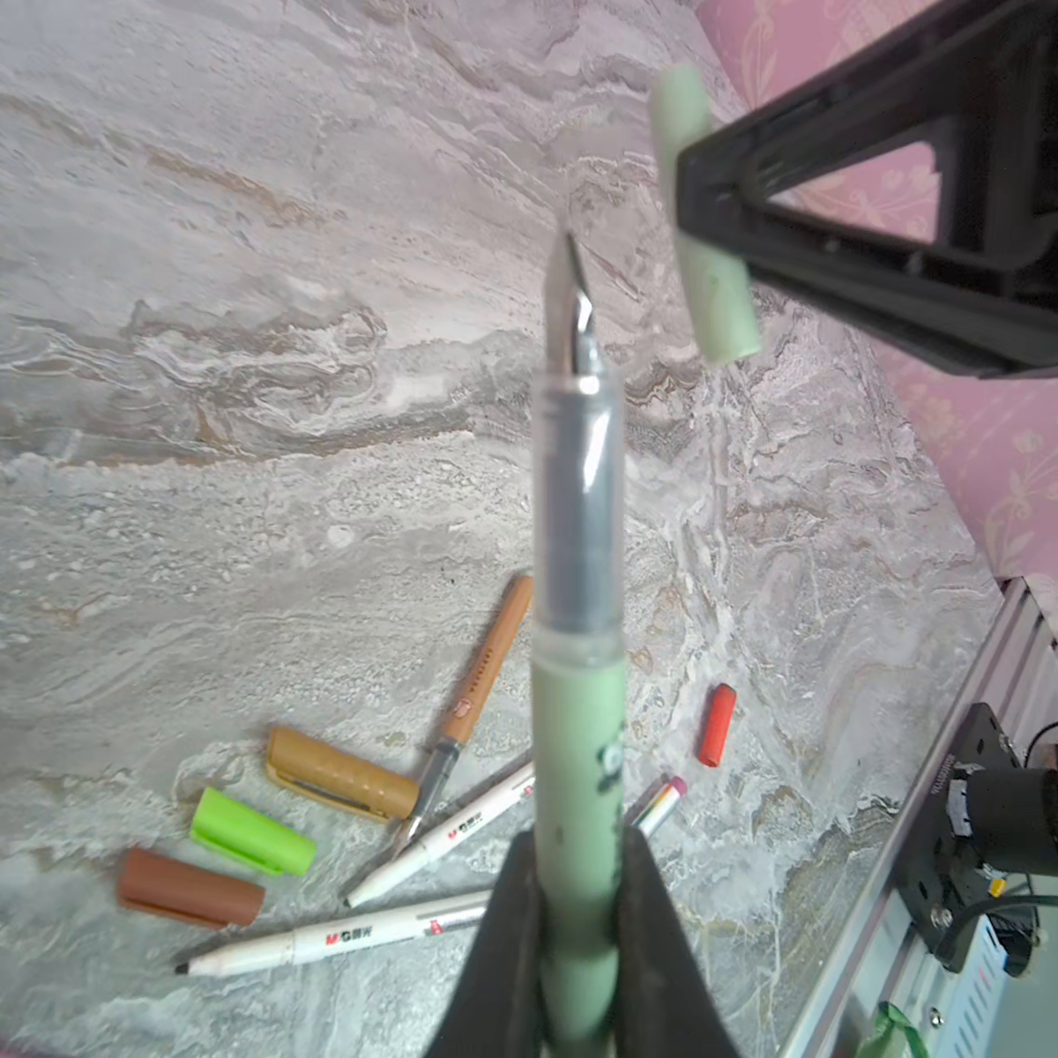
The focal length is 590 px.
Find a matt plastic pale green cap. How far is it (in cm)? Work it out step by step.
Pixel: (227, 828)
Endpoints: (197, 811), (307, 867)
Span in the image = √((307 − 197)² + (867 − 811)²) = 123 px
True span ≈ 4.0 cm
Depth = focal length × true span / span in the image = 590 × 4.0 / 123 = 19.2 cm
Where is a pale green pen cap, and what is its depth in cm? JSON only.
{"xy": [680, 108], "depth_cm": 12.5}
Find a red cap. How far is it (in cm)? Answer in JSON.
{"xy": [721, 711], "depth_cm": 33.3}
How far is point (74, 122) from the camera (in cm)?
24.5
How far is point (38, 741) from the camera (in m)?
0.183
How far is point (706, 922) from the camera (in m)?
0.296
